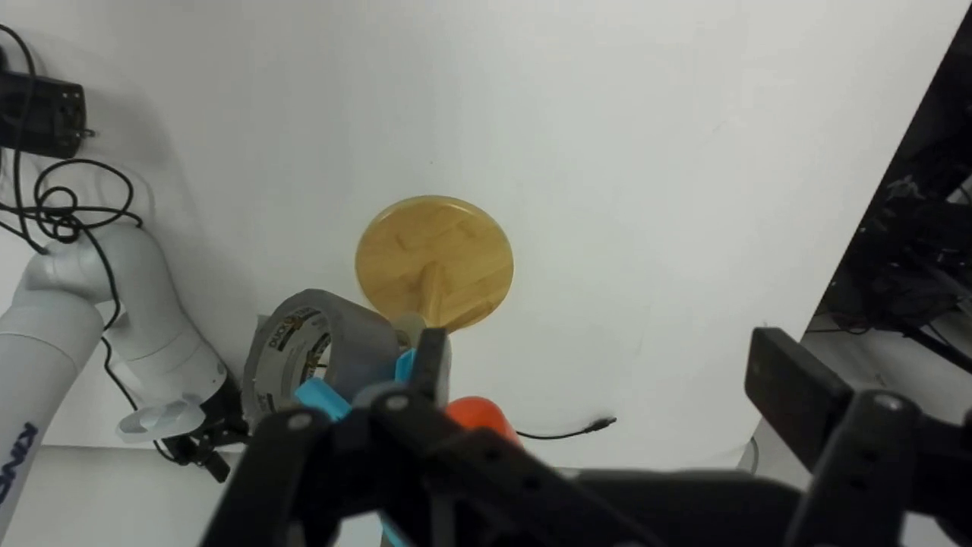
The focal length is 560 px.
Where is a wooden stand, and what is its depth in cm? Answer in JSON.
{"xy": [433, 254], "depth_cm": 57.0}
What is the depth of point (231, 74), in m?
0.484
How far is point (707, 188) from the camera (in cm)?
54.5
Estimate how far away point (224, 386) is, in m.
0.642
